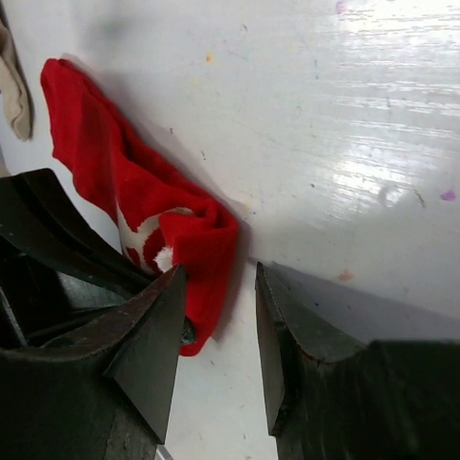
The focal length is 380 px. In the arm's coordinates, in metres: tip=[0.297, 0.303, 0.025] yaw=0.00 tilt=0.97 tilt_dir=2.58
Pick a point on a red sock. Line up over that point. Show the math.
Red sock: at (121, 174)
Spot straight below the gripper: (247, 263)
Error right in the picture ~ -0.056 m
Error up in the picture ~ 0.031 m
Picture right, in the arm's axes = (cos(yaw), sin(yaw)) = (cos(0.00), sin(0.00)) = (1.000, 0.000)
Picture up, in the arm's axes = (-sin(yaw), cos(yaw)) = (0.000, 1.000)
Move = error right * picture right + error up * picture up = -0.056 * (1.000, 0.000) + 0.031 * (0.000, 1.000) = (-0.056, 0.031) m
New position = tip + move = (0.297, 0.303) + (-0.056, 0.031) = (0.241, 0.334) m
Length of the move = sqrt((-0.056)**2 + 0.031**2) = 0.064 m
Lined up before moving (within 0.02 m)? 0.064 >= 0.02, so no
